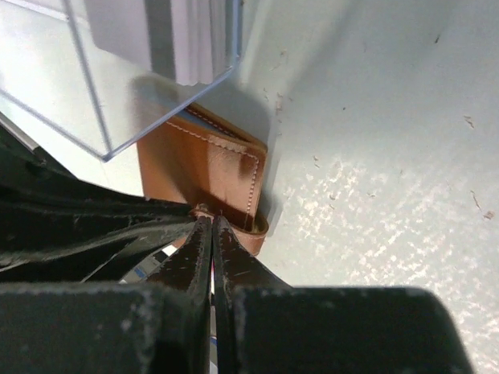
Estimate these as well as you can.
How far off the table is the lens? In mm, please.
102
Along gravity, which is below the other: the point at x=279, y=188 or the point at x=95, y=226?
point at x=279, y=188
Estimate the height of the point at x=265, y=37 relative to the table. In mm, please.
0
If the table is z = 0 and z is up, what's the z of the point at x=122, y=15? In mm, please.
19
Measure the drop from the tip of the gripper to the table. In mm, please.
30
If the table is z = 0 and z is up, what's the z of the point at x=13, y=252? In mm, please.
95
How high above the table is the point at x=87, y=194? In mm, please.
60
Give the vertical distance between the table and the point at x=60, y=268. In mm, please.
85
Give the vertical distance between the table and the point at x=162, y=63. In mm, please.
19
